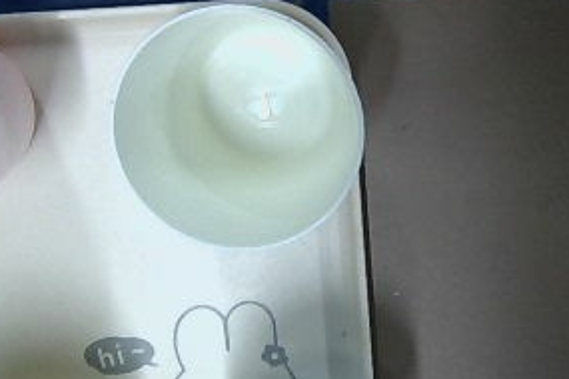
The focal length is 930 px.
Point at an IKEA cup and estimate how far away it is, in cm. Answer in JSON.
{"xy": [236, 106], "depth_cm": 36.4}
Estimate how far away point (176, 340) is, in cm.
38.3
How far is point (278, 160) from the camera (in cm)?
36.7
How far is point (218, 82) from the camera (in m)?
0.362
